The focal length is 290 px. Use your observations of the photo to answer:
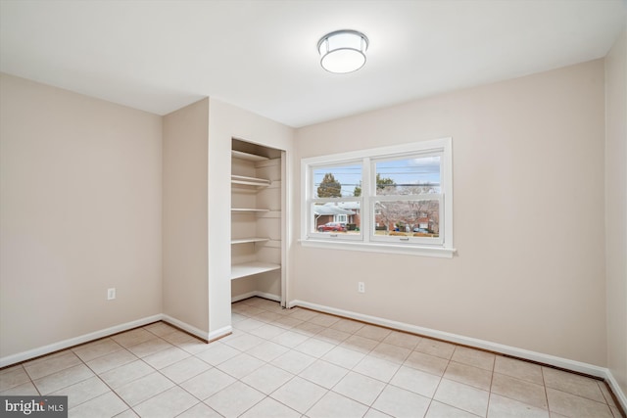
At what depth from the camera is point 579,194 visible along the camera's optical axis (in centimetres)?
230

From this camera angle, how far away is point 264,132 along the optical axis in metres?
3.62

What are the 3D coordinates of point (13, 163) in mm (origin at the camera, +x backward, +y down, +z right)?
(-2520, -389, -2593)

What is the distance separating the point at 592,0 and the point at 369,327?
3167mm

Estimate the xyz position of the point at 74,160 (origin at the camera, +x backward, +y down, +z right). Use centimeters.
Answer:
(-289, -49, -237)

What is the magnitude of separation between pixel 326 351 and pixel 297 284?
4.59 ft

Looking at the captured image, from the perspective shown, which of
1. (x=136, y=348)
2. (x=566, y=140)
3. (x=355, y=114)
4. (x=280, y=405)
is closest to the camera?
(x=280, y=405)

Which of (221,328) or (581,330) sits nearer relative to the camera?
(581,330)

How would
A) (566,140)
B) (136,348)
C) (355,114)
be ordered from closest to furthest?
(566,140) < (136,348) < (355,114)

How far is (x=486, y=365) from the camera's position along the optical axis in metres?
2.46

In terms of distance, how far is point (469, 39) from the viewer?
201 centimetres

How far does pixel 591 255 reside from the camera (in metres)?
2.27

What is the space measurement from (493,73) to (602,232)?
1.52 meters

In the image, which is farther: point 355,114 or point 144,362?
point 355,114

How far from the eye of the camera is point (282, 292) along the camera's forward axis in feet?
13.2

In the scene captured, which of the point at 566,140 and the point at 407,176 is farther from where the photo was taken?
the point at 407,176

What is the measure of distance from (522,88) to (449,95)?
60 centimetres

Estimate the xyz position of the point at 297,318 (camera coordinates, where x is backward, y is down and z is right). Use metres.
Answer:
(-3.61, 1.36, -0.20)

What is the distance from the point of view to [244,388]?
218cm

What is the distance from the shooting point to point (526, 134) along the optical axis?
8.27ft

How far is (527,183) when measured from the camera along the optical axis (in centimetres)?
251

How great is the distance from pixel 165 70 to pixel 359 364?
3006 millimetres

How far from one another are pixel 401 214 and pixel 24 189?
3622mm
